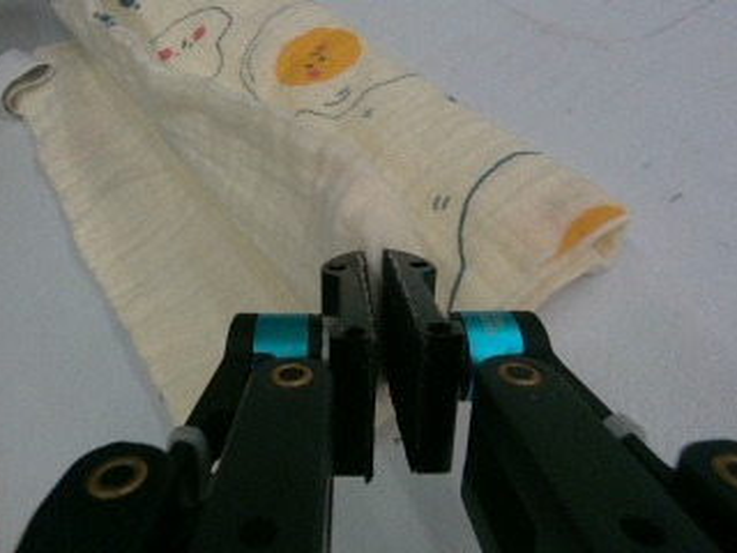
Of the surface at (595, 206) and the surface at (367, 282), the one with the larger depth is the surface at (595, 206).
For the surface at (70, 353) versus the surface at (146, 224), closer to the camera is the surface at (70, 353).
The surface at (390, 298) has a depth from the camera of 4.1in.
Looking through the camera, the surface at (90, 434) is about 5.7in away.
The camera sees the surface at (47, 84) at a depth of 10.2in.
